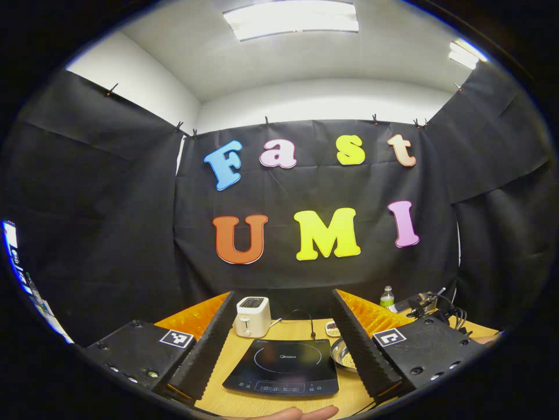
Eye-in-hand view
Prompt: What depth would a depth sensor at the camera report for the point at [303, 84]?
Response: 174.8 cm.

Prompt: what depth is the point at [261, 131] at
Response: 121.4 cm.

Prompt: Find the depth of the point at [378, 115].
Response: 117.0 cm.

Prompt: Let me know the depth of the point at [365, 327].
Response: 8.0 cm.

Prompt: Which is farther out, the point at [166, 206] or the point at [359, 327]?
Response: The point at [166, 206].

